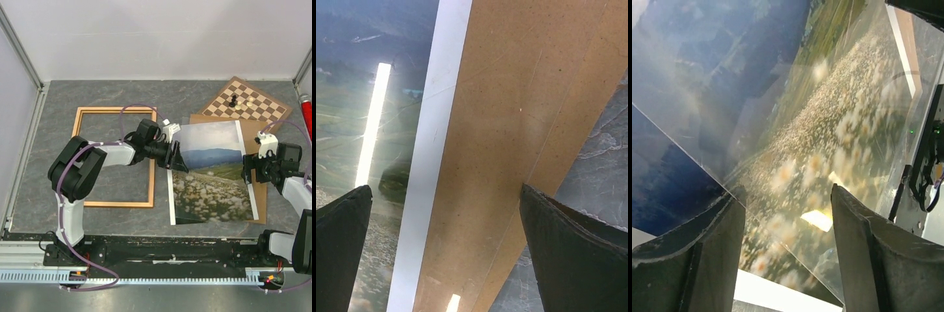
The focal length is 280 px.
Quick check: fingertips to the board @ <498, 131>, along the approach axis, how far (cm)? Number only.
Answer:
2.6
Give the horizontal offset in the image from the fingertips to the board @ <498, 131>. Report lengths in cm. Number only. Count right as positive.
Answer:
2.9
